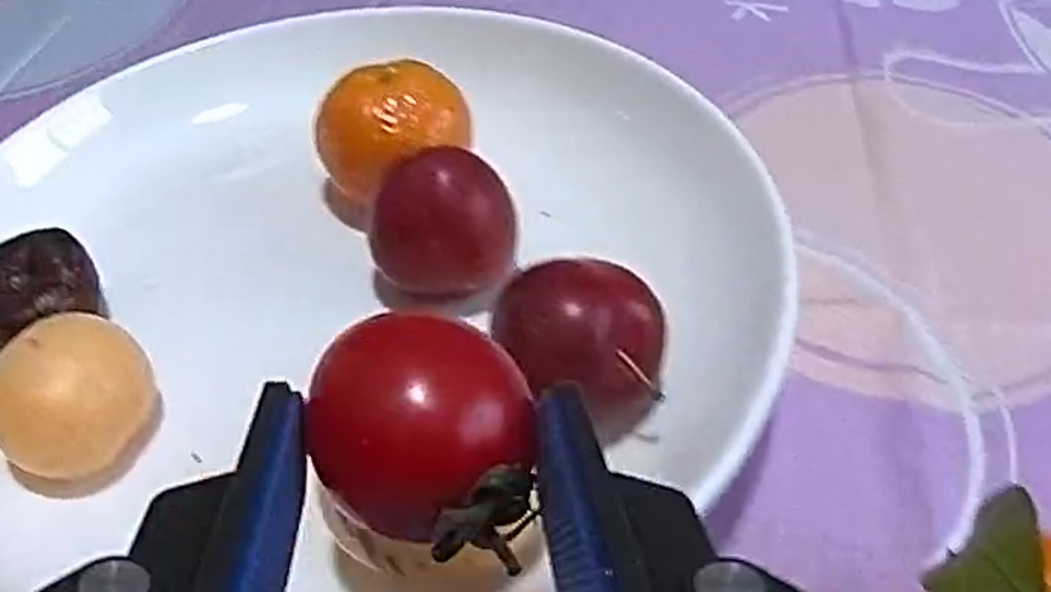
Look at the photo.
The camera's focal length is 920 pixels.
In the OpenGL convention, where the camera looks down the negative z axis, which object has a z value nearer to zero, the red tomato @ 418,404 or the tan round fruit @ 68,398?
the red tomato
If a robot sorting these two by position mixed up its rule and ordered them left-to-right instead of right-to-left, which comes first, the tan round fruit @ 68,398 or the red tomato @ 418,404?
the tan round fruit
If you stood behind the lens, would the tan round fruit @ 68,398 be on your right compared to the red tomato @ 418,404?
no
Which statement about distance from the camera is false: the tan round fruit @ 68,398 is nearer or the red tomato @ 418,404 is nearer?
the tan round fruit is nearer
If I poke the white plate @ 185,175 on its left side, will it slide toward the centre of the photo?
yes
